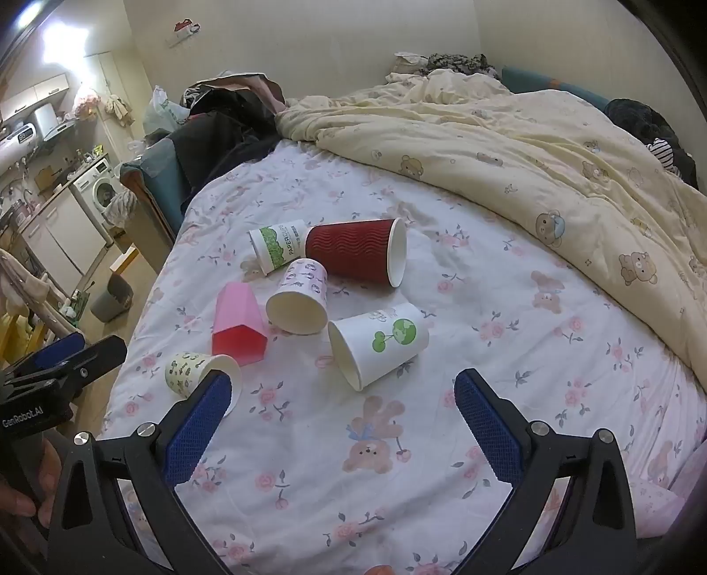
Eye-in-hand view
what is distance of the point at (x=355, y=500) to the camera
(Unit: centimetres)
18 cm
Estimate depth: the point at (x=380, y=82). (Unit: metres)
1.20 m
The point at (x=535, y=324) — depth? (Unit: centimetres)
25 cm
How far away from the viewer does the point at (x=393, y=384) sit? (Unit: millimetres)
260 mm
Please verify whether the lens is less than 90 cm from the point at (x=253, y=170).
yes
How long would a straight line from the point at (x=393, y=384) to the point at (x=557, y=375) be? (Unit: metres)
0.18 m
